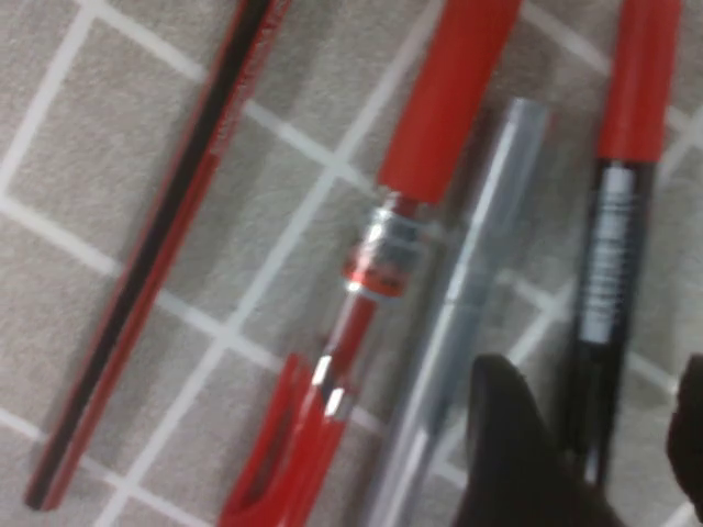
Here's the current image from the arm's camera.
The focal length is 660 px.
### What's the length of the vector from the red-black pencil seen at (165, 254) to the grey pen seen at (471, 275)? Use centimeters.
About 5.8 centimeters, straight-line.

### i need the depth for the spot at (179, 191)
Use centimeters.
It's 12.2 centimeters away.

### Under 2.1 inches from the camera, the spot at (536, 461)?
no

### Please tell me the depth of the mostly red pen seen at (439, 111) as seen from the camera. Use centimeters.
Estimated at 11.7 centimeters.

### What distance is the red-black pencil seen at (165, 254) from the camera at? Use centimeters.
Somewhere near 12.5 centimeters.

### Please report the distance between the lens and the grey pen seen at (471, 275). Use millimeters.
Roughly 124 millimeters from the viewpoint.

